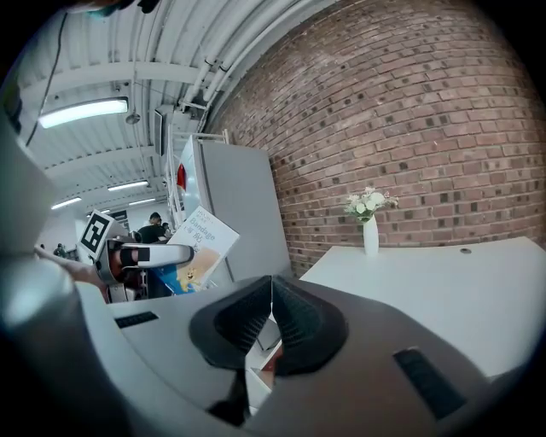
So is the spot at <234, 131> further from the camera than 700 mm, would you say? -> yes
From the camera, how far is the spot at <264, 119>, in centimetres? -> 92.9 cm
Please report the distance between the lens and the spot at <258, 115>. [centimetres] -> 96.1 cm
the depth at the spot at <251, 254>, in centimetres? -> 73.0 cm
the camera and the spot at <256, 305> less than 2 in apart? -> no
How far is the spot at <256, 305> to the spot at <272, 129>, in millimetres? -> 1101 mm
